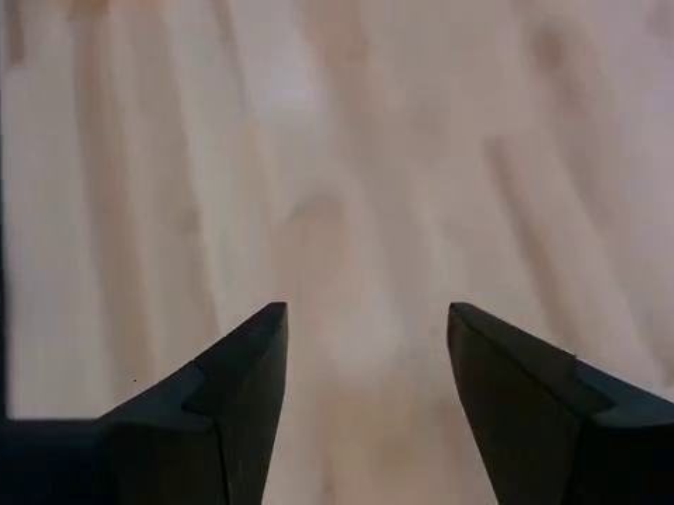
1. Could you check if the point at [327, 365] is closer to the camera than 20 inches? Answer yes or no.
Yes.
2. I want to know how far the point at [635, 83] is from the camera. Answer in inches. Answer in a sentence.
The point at [635, 83] is at a depth of 10.6 inches.
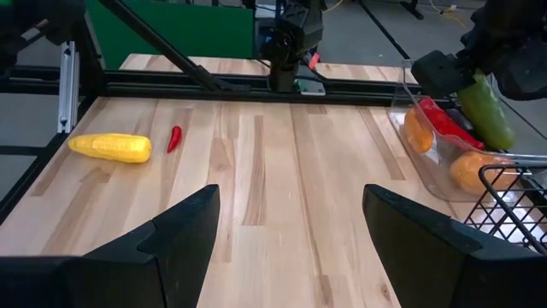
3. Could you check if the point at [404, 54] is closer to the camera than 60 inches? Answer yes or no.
No.
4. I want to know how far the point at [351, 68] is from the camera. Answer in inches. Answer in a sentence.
The point at [351, 68] is at a depth of 27.3 inches.
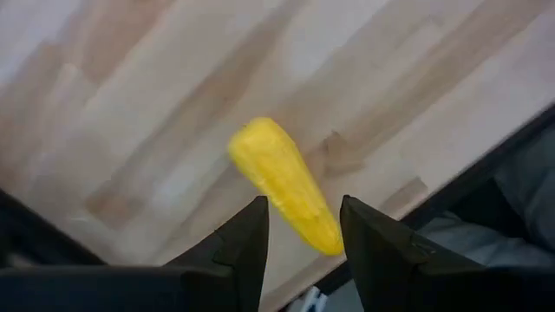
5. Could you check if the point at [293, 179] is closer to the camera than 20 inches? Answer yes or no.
Yes.
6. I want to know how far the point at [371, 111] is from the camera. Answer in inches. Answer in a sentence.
The point at [371, 111] is at a depth of 8.0 inches.
